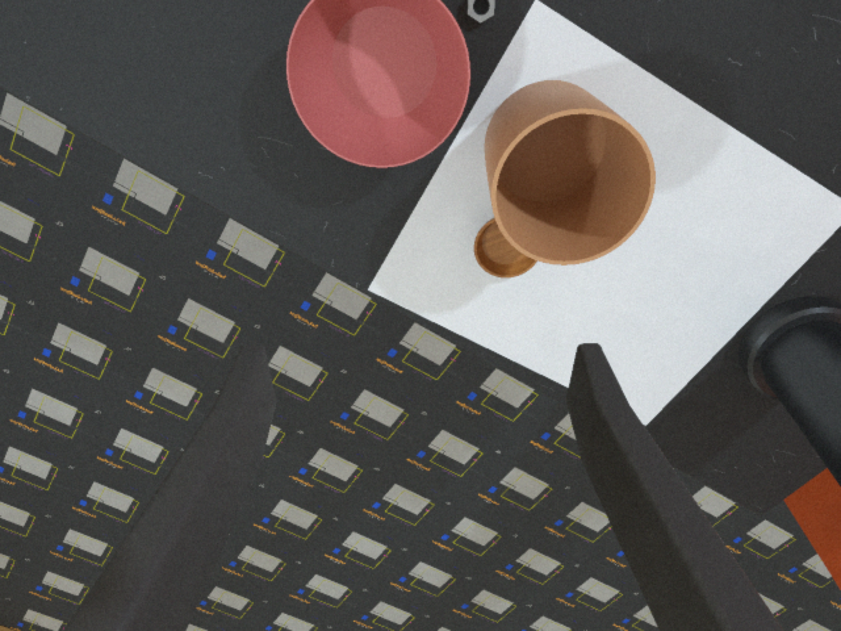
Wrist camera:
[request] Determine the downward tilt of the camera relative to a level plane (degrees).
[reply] 59
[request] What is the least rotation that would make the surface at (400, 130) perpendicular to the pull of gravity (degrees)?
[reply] 60
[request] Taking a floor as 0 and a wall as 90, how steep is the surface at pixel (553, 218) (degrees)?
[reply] 88
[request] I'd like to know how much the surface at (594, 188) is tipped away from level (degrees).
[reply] 88
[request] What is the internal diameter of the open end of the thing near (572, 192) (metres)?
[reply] 0.08
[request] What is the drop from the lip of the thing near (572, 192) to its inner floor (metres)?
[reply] 0.09
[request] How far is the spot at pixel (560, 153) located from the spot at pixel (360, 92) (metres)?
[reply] 0.14
